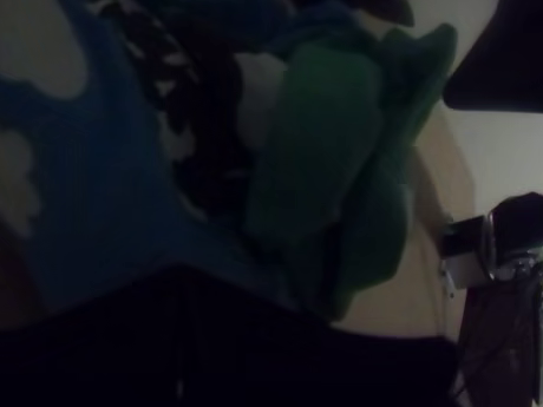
Input: Can you tell if the surface at x=486, y=229 is more than 7 in away from the camera?
Output: yes
Input: Range to the surface at x=504, y=264? A rough figure will do.
Output: 17 in
Input: Pick the farther one: the surface at x=459, y=280 or the surface at x=14, y=291.
Output: the surface at x=459, y=280
